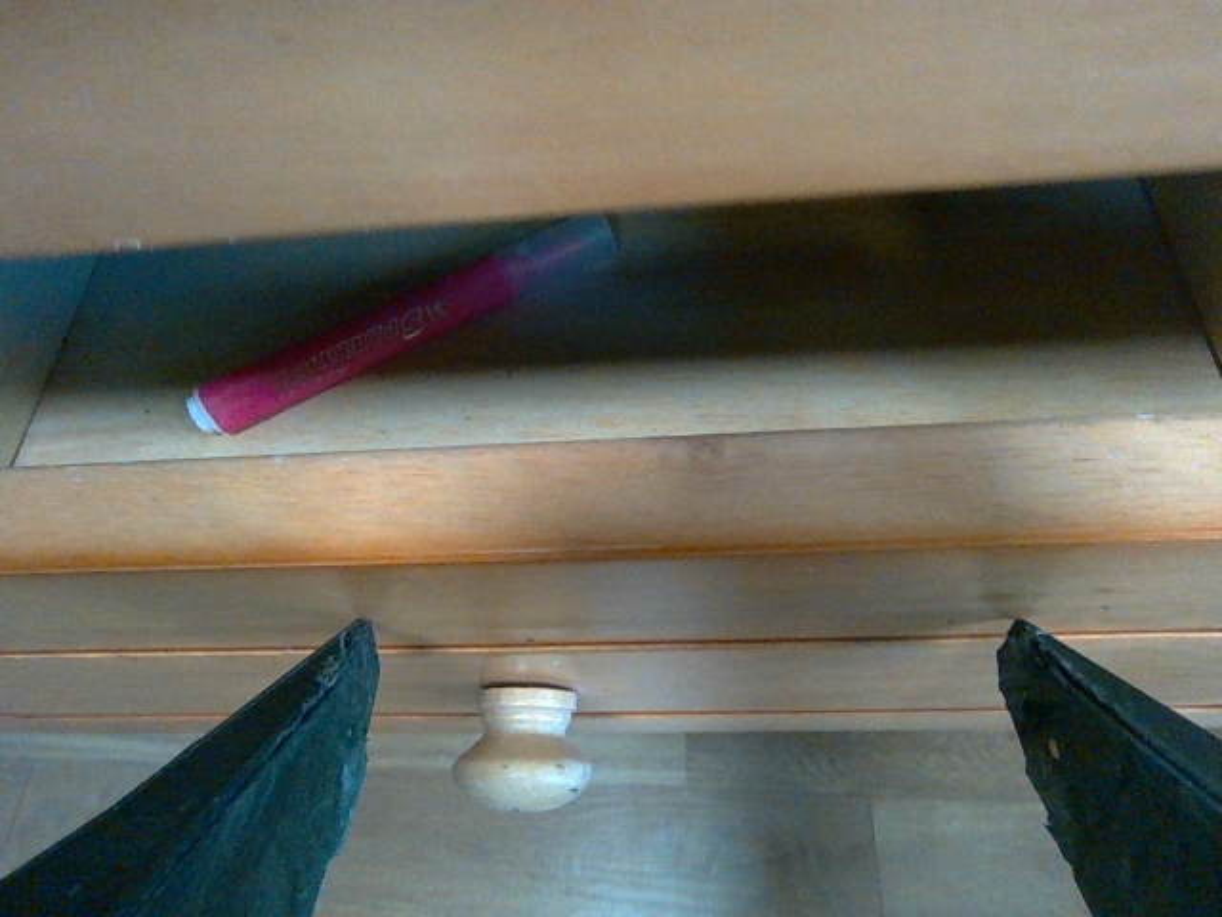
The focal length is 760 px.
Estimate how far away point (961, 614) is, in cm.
9.8
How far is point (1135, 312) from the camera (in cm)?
19.6
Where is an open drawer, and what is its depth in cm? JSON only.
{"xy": [611, 488], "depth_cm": 8.2}
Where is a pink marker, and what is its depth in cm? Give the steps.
Pixel: (392, 325)
Edges: (193, 421), (612, 230)
Apparent size = sqrt((612 - 193)**2 + (421 - 230)**2) = 460 px
Real size ~ 12.7 cm
Depth = focal length * real size / apparent size = 760 * 12.7 / 460 = 21.0 cm
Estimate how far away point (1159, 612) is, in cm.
9.7
